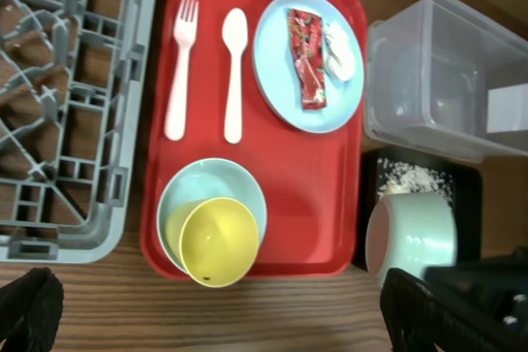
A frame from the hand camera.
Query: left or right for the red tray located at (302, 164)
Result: right
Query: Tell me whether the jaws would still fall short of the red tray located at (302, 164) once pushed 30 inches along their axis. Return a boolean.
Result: false
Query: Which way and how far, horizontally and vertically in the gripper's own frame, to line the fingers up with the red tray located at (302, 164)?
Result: right by 4.2 inches / down by 4.7 inches
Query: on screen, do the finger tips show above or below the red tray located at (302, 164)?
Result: below
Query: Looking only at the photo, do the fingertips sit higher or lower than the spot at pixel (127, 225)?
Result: lower
